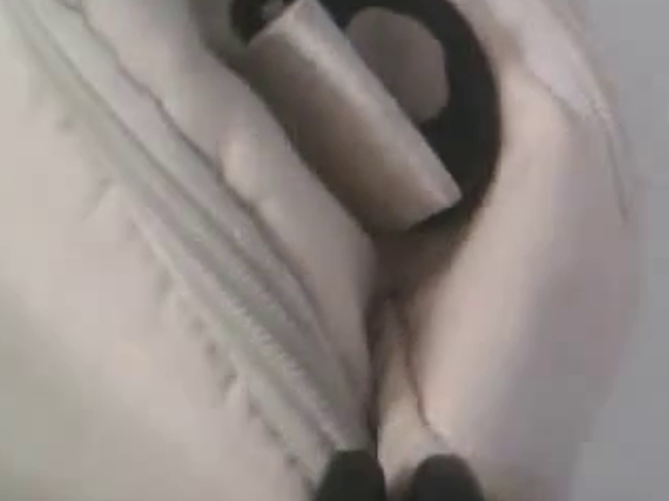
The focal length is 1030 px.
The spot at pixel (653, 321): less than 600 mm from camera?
Yes.

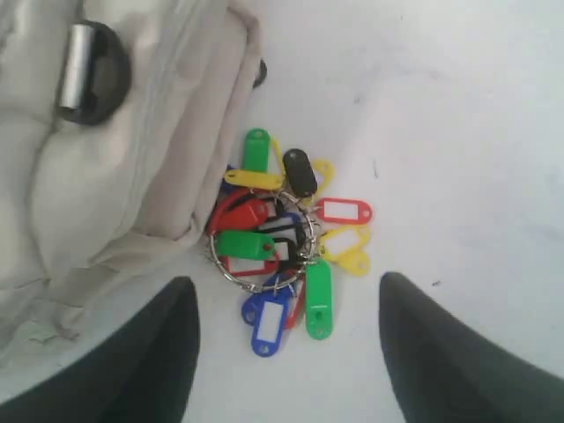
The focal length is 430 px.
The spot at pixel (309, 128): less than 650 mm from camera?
Yes.

